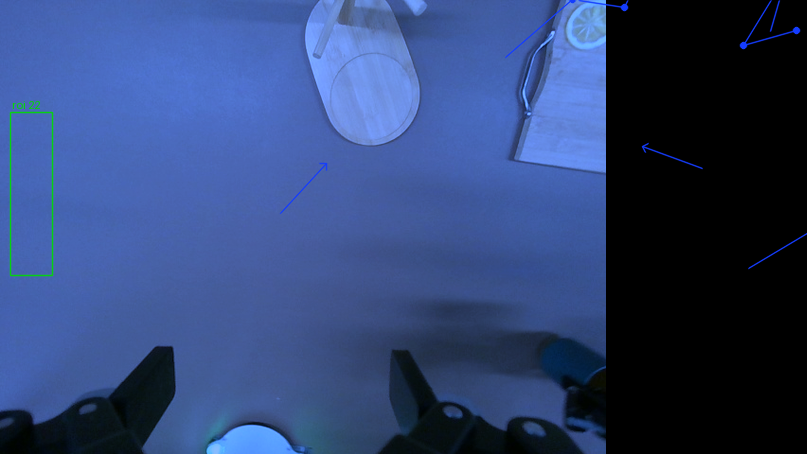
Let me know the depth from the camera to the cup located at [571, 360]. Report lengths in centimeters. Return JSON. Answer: {"value_cm": 56.1}
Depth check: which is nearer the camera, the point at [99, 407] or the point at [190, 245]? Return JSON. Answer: {"value": "point at [99, 407]"}
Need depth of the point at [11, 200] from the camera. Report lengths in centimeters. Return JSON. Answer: {"value_cm": 61.5}
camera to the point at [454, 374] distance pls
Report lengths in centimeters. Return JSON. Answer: {"value_cm": 65.8}
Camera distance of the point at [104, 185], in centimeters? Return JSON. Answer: {"value_cm": 60.0}
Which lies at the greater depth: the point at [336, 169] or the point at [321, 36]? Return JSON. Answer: {"value": "point at [336, 169]"}
